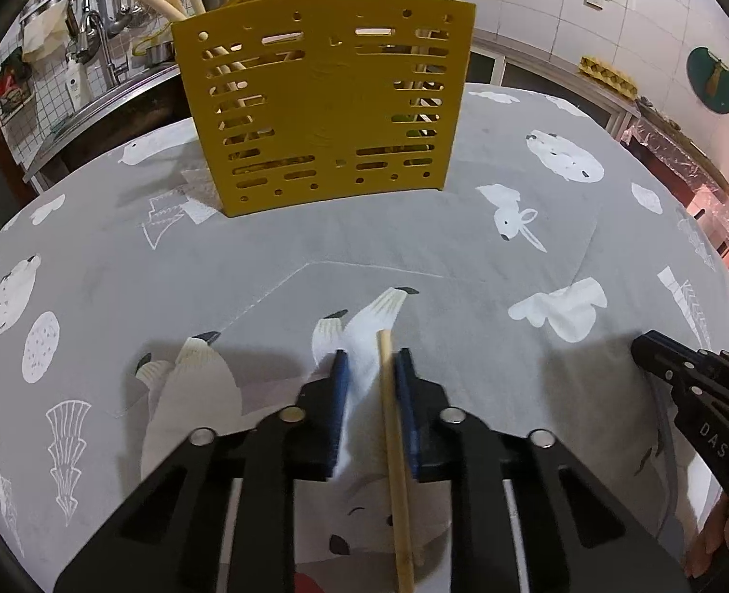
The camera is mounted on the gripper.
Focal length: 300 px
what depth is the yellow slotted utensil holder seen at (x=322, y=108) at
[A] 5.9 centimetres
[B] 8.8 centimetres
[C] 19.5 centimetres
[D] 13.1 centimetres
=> [D]
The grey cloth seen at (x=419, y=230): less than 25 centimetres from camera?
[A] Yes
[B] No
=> [A]
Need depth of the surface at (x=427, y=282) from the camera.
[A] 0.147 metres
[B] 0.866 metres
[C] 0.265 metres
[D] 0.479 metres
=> [A]
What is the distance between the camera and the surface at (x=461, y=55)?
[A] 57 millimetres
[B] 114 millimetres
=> [B]
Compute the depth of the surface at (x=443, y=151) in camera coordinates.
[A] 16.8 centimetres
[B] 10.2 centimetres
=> [A]
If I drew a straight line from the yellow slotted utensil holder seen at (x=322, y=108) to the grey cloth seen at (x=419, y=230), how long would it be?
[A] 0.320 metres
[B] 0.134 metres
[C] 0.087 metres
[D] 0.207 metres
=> [C]
